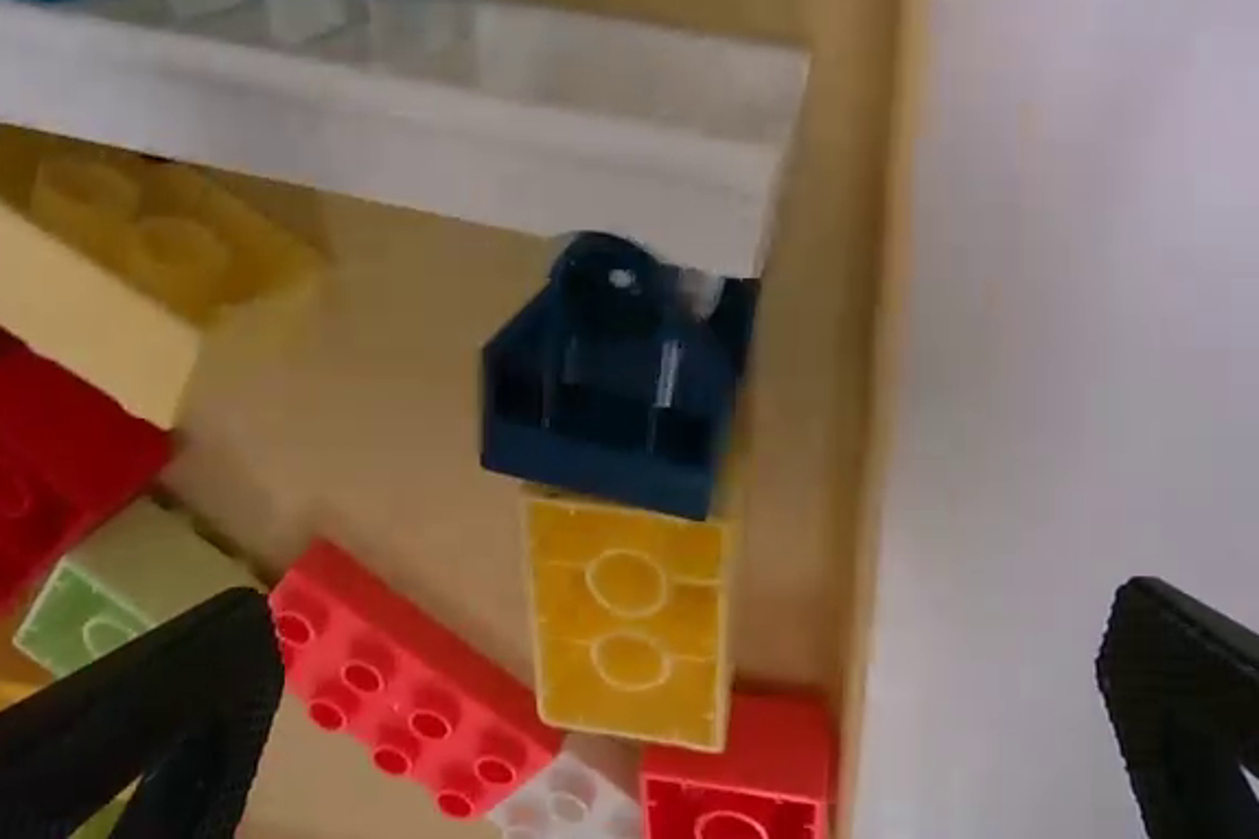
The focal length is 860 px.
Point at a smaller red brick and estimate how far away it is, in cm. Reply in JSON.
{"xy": [738, 772], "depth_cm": 14.8}
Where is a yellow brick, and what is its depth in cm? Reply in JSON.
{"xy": [629, 631], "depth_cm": 13.6}
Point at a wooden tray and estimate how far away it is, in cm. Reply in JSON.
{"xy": [879, 426], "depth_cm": 13.6}
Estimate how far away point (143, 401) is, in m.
0.125
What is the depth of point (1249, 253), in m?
0.118
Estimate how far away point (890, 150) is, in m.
0.120
